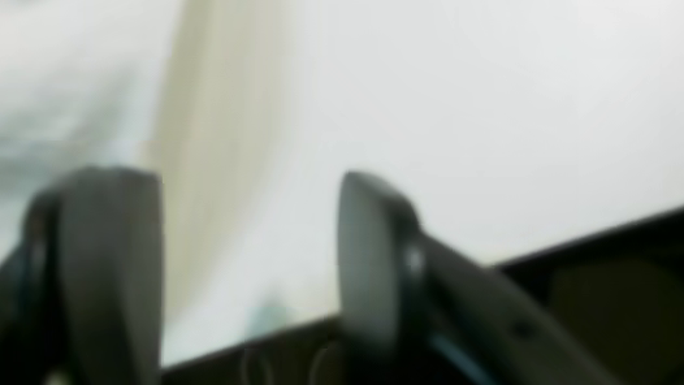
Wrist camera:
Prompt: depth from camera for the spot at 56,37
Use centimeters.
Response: 13.7 centimeters, roughly.

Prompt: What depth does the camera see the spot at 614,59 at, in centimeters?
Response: It's roughly 14.4 centimeters from the lens.

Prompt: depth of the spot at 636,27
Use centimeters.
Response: I'd say 14.5 centimeters.

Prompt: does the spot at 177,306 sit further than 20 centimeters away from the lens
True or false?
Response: false

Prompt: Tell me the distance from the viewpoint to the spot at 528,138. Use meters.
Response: It's roughly 0.142 meters from the lens.

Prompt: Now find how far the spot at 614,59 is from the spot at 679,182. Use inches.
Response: About 1.0 inches.

